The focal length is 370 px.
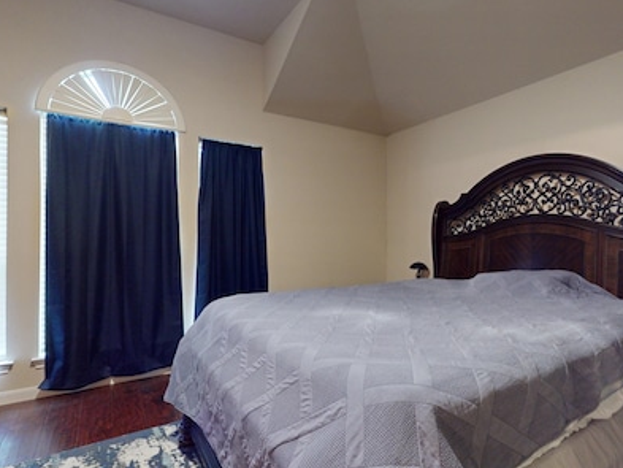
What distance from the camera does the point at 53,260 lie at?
3008 millimetres

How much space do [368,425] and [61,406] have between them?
2732 mm

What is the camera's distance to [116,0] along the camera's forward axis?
3234mm

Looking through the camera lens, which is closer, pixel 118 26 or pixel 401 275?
pixel 118 26

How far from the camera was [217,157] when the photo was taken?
347cm

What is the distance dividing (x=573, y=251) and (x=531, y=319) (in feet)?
3.75

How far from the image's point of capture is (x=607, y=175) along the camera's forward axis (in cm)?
203

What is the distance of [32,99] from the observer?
3011mm

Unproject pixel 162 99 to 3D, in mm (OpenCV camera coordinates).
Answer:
(-1143, -1100, 3341)

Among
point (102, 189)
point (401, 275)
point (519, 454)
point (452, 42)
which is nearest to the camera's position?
point (519, 454)

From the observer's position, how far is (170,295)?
329cm

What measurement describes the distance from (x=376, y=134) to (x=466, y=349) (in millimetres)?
3459

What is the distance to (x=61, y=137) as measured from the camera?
120 inches

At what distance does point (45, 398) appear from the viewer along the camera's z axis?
2985 mm

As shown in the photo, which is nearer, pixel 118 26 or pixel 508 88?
pixel 508 88

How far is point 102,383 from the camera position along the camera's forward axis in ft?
10.4

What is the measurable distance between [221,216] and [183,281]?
63 centimetres

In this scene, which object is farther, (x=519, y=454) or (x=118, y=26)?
(x=118, y=26)

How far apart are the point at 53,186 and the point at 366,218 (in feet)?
8.67

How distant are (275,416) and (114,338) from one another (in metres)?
2.46

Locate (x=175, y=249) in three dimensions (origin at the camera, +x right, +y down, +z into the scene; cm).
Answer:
(-104, 13, 332)

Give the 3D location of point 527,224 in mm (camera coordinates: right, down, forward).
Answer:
(1648, -72, 2522)

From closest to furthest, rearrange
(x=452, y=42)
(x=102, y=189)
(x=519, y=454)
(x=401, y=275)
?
(x=519, y=454)
(x=452, y=42)
(x=102, y=189)
(x=401, y=275)
